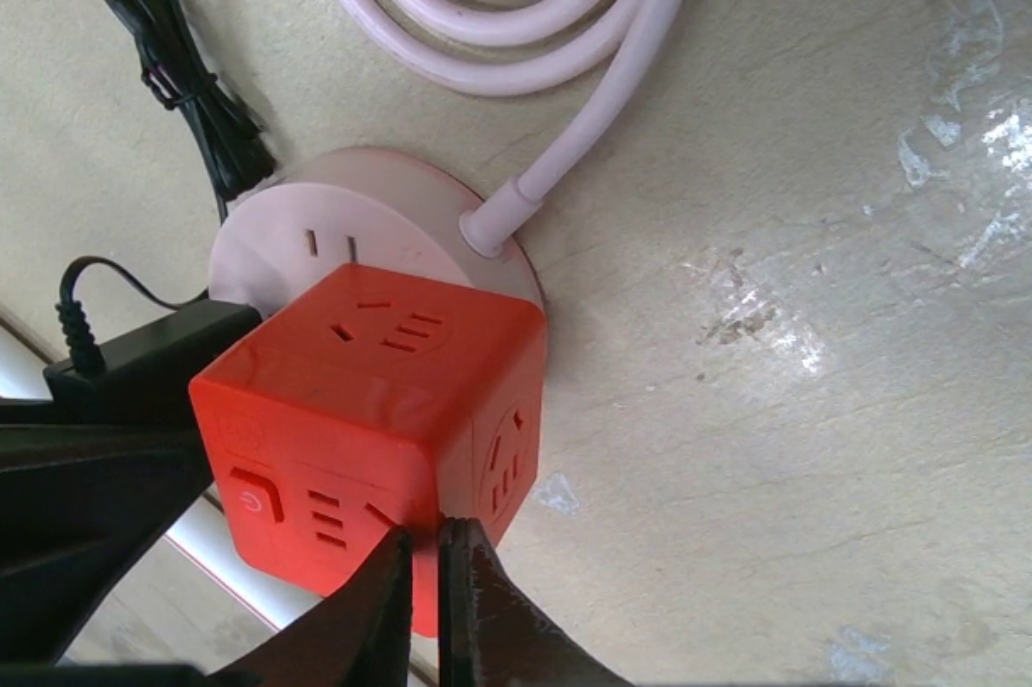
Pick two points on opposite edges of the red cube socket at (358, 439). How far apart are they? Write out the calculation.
Real size ≈ 7.8 cm
Endpoints: (301, 586), (423, 278)
Apparent size = sqrt((423 - 301)^2 + (586 - 278)^2) = 331 px
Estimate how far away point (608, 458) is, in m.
0.23
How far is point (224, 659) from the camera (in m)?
0.46
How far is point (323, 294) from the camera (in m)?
0.17
